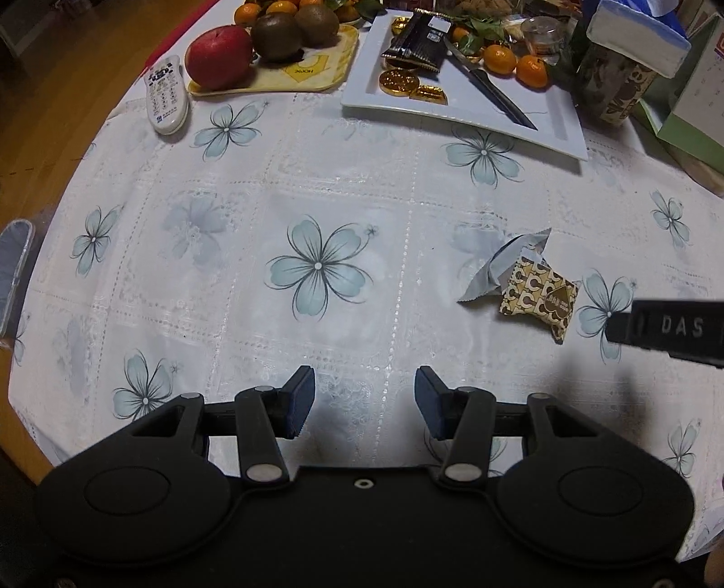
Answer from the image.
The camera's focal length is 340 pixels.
depth to point x=302, y=114 (centimeters) ... 29.0
depth to the white plate at x=556, y=121 (centimeters) ... 28.1
depth to the black knife at x=492, y=91 (centimeters) ... 28.4
depth to the dark snack bar at x=418, y=43 (centimeters) ... 29.1
depth to the silver-white wrapped snack at x=502, y=267 (centimeters) ... 21.7
depth to the yellow tray at x=316, y=73 (centimeters) ... 30.9
the remote control at x=165, y=97 z-depth (centimeters) ... 27.8
the brown-and-cream patterned snack packet at x=540, y=301 depth from viewpoint (centimeters) ... 21.2
